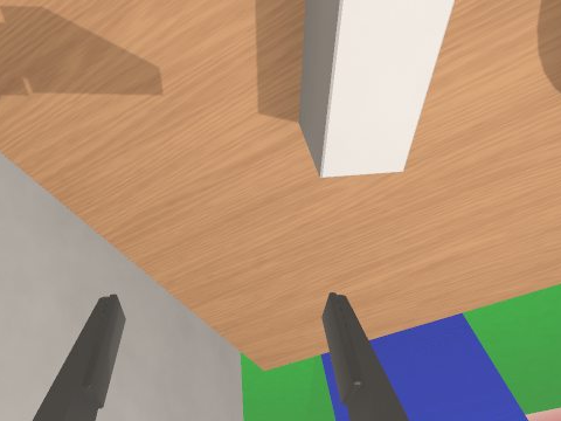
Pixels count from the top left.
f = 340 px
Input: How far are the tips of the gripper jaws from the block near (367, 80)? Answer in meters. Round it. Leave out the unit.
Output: 0.12
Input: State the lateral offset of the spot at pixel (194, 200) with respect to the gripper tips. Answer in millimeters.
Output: left by 30
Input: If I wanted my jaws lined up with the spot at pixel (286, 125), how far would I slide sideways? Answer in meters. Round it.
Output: right by 0.04
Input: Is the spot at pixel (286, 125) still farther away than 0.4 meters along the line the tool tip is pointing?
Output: nope
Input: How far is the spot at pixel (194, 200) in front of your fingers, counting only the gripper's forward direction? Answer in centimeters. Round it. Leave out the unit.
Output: 16
